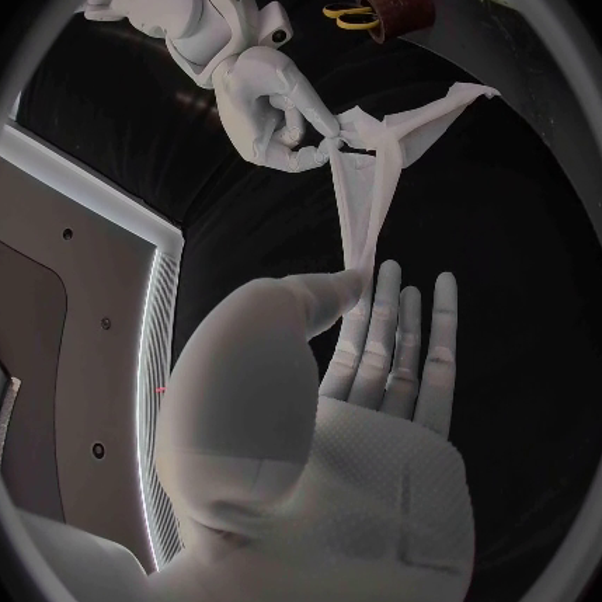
1. which of the point at 135,366 and the point at 152,208 does the camera see from farther away
point at 152,208
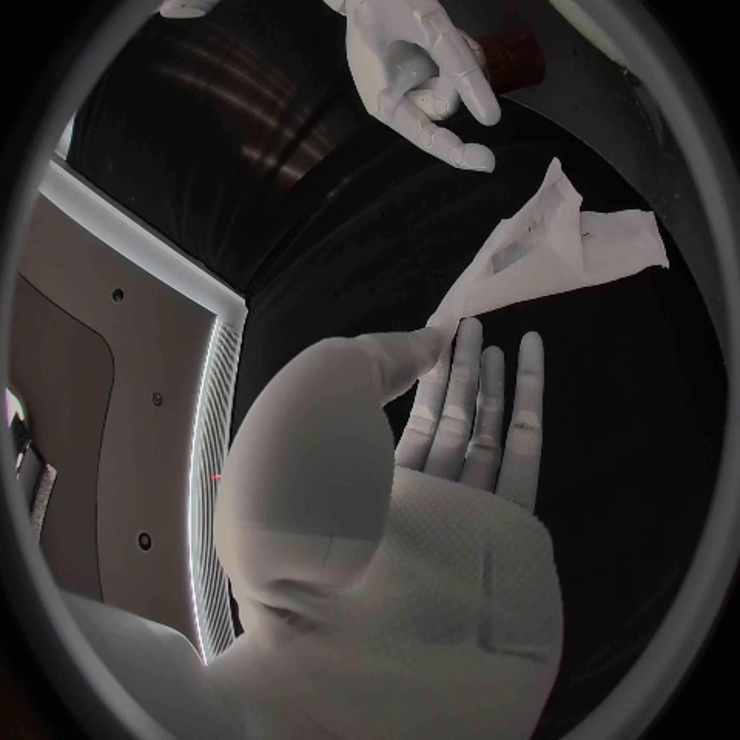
2. which of the point at 236,267 and the point at 302,335 does the camera see from farther away
point at 236,267
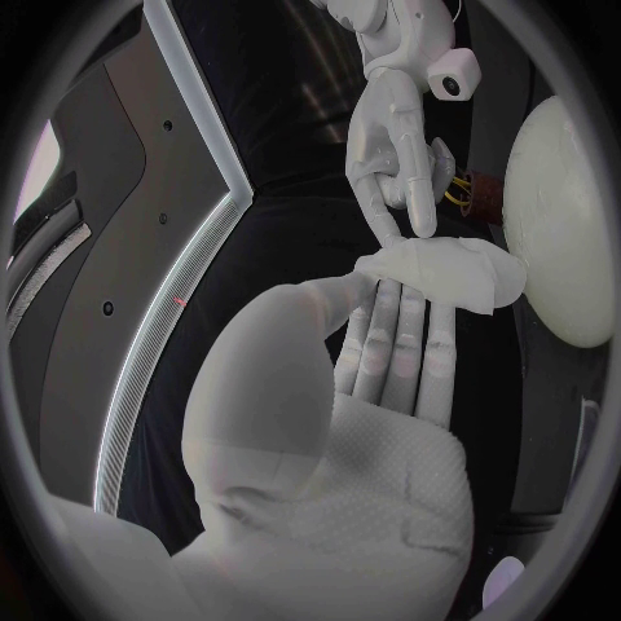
3. which of the point at 259,141 and the point at 459,349 does the camera see from farther away
point at 259,141
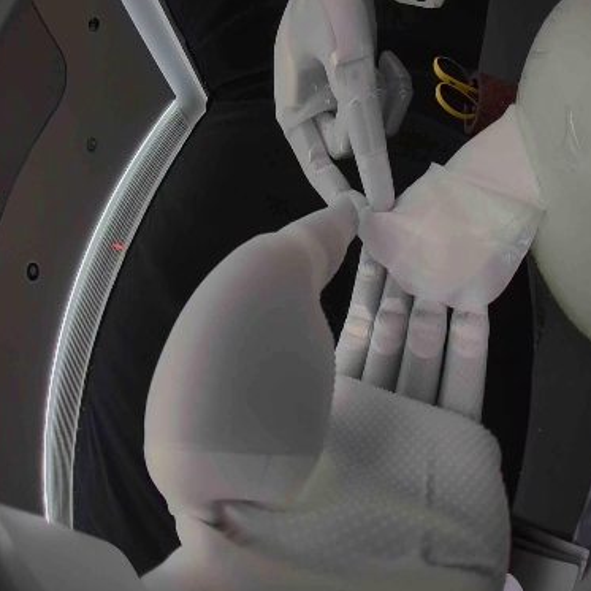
4. which of the point at 293,190 and the point at 162,168 does the camera see from farther away
point at 162,168
